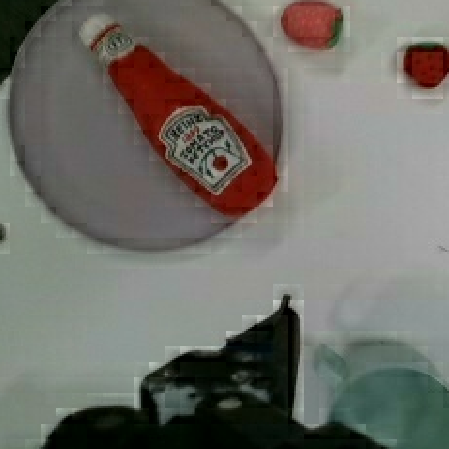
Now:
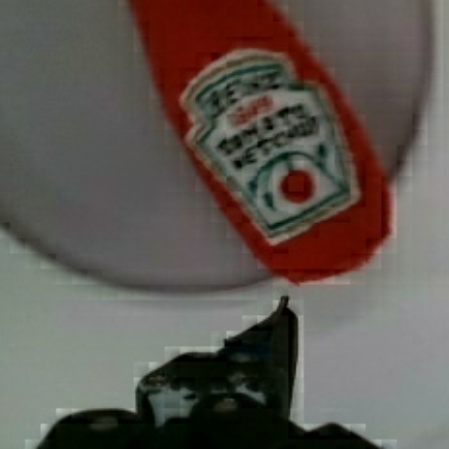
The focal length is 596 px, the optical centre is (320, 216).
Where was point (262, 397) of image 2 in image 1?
on the gripper
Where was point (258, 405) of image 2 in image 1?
on the gripper
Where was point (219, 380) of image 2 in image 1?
on the gripper
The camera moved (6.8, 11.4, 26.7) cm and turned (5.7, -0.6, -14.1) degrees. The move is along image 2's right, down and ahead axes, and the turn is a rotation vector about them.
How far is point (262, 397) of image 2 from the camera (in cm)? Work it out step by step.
Same point in image 1: it moves with the camera, so can't triangulate
Depth by eye: about 10.6 cm
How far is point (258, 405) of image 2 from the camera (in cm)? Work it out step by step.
Same point in image 1: it moves with the camera, so can't triangulate
Depth by eye: about 10.1 cm
